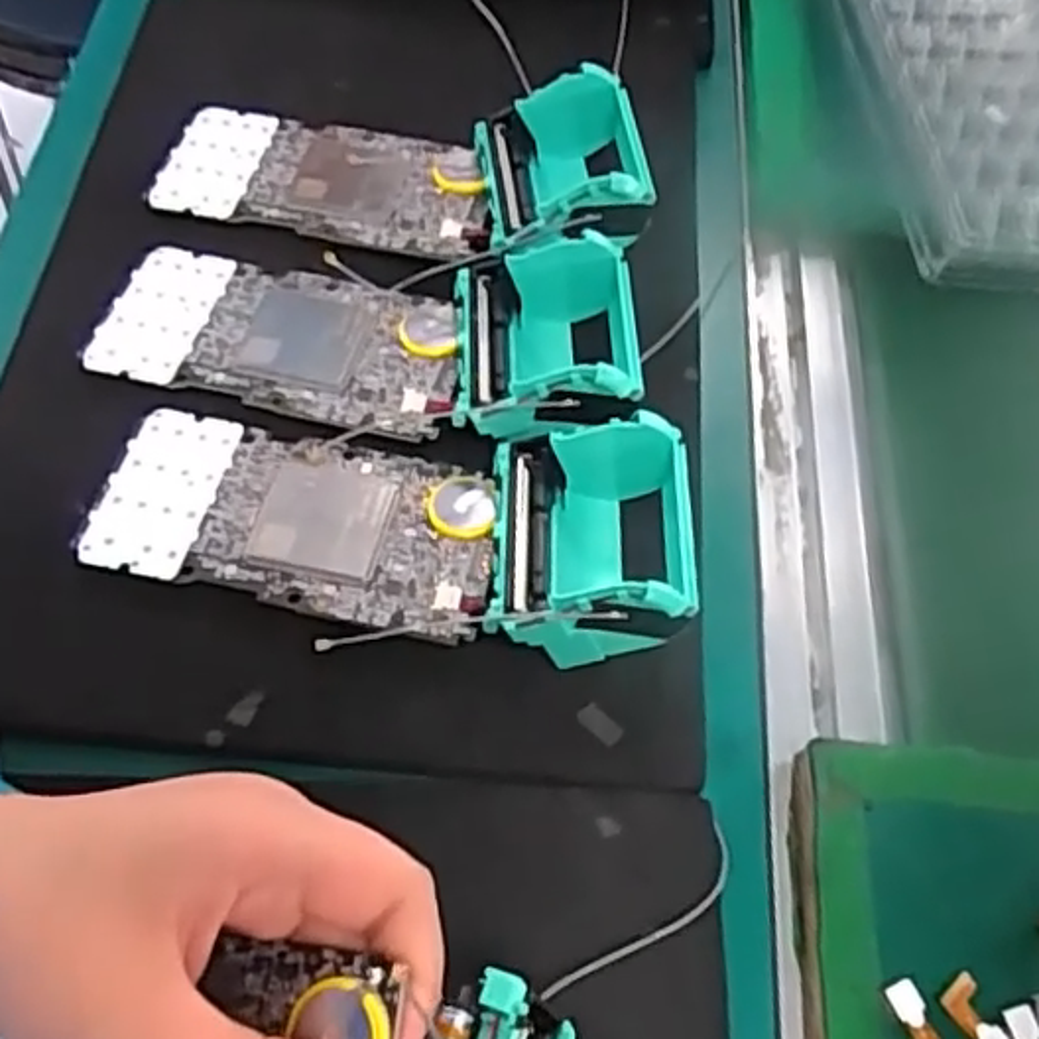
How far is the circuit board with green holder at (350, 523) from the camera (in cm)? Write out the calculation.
Edges: (78, 539), (696, 539)
Real span: about 19.5 cm
Apparent span = 696 - 78 = 618 px
Focal length: about 1100 px
Depth = focal length * real span / apparent span = 1100 * 19.5 / 618 = 34.7 cm
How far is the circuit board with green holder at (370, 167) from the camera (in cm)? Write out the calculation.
Edges: (146, 192), (646, 154)
Real span: about 19.4 cm
Apparent span = sqrt((646 - 146)^2 + (192 - 154)^2) = 501 px
Depth = focal length * real span / apparent span = 1100 * 19.4 / 501 = 42.6 cm
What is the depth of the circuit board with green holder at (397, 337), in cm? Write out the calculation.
Edges: (81, 354), (642, 376)
Real span: about 19.8 cm
Apparent span = sqrt((642 - 81)^2 + (376 - 354)^2) = 561 px
Depth = focal length * real span / apparent span = 1100 * 19.8 / 561 = 38.8 cm
